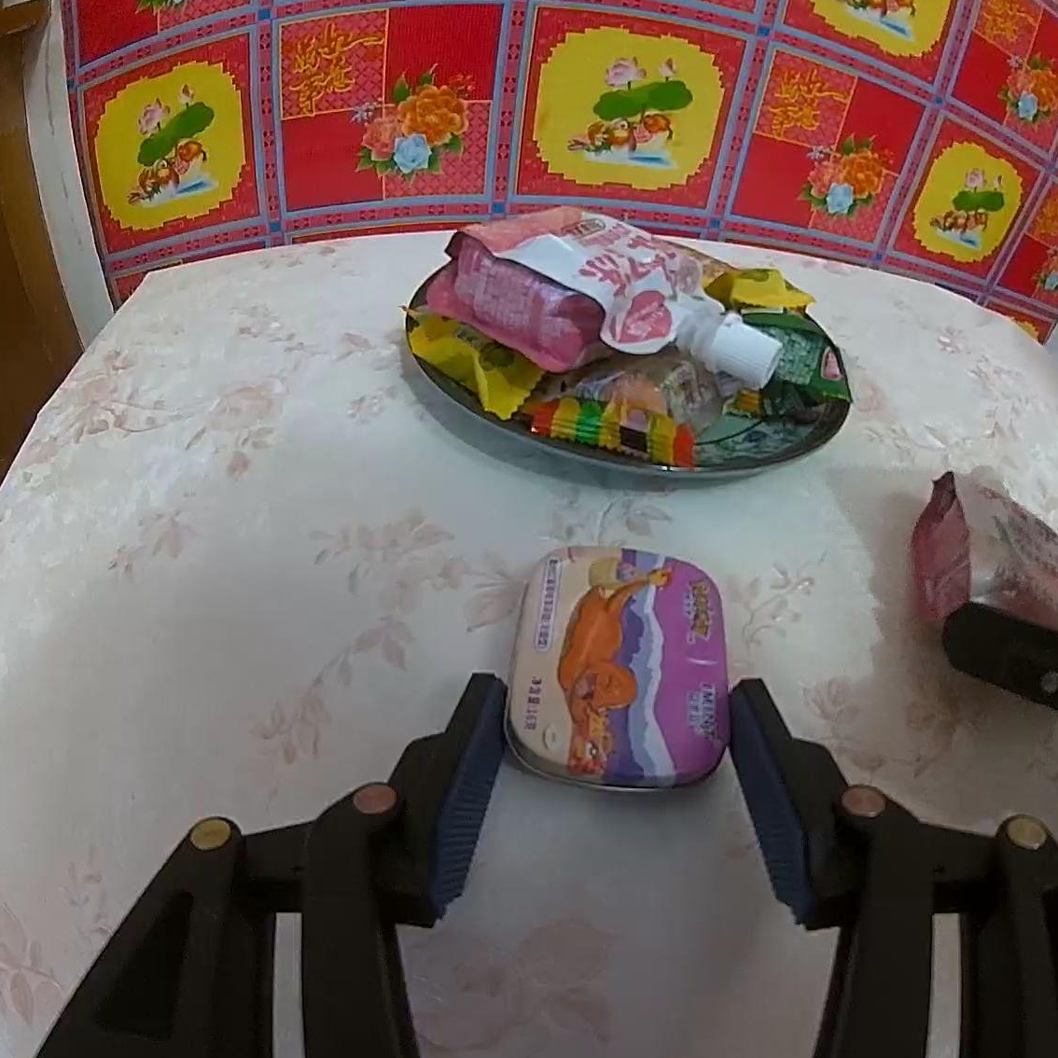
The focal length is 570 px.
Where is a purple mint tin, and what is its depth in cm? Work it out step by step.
Position in the image: (619, 667)
Edge pixels: (511, 664), (727, 672)
Size in the image = √((727 - 511)² + (672 - 664)²) = 216 px
Actual size ≈ 4.8 cm
Depth = focal length · actual size / size in the image = 570 · 4.8 / 216 = 12.7 cm
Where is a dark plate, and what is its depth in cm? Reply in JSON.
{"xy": [451, 392], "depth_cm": 16.3}
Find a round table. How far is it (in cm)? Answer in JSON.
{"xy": [217, 513], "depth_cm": 14.6}
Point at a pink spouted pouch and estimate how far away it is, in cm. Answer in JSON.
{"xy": [581, 289], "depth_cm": 13.2}
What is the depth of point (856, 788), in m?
0.077
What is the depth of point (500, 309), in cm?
14.6
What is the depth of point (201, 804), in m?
0.096
